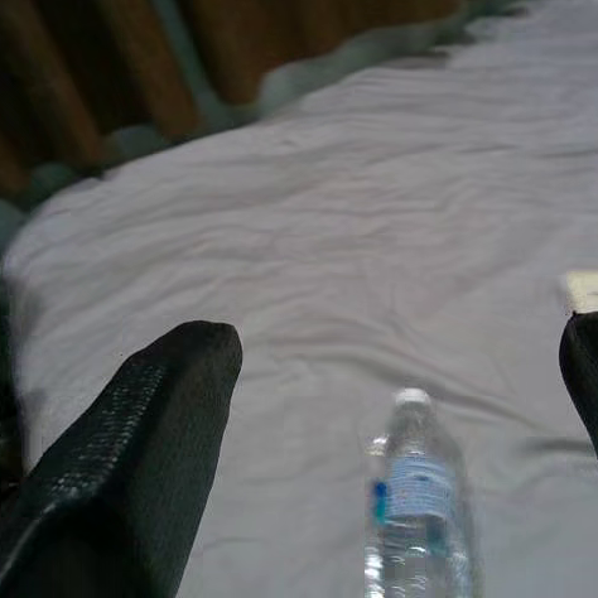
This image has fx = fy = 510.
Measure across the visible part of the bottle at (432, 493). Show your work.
Real size ≈ 6.9 cm
Opposite edges: (370, 493), (466, 493)
Apparent size = 466 − 370 = 96 px
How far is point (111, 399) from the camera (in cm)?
6.8
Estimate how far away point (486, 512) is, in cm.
34.7
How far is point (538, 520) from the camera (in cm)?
33.7
